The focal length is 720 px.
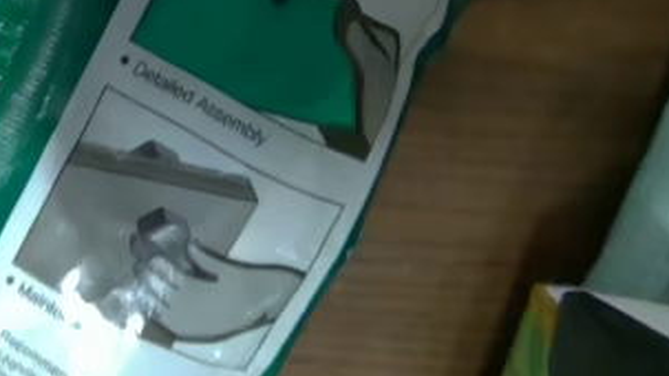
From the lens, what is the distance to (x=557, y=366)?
10.3 centimetres

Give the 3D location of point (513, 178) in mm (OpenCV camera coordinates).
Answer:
(38, -3, 164)

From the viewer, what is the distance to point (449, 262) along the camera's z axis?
0.549 ft

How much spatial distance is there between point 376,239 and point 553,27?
5.8 centimetres

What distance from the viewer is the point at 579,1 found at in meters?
0.15

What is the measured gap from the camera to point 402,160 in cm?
15.7

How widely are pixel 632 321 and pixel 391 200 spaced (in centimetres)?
7.2

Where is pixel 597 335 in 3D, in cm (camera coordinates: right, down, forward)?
(3.0, 1.7, 9.3)

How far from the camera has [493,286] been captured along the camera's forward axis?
0.562 feet

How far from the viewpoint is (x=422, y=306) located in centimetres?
16.9

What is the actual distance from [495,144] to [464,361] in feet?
0.17

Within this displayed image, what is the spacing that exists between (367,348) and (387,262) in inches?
0.83

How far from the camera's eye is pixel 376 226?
0.16 meters

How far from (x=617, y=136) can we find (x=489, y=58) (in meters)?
0.04

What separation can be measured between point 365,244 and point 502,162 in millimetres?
34

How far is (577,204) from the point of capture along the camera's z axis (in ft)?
0.56

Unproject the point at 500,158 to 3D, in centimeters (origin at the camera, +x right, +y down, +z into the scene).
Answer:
(3.5, -0.7, 16.2)

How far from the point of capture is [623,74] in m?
0.16
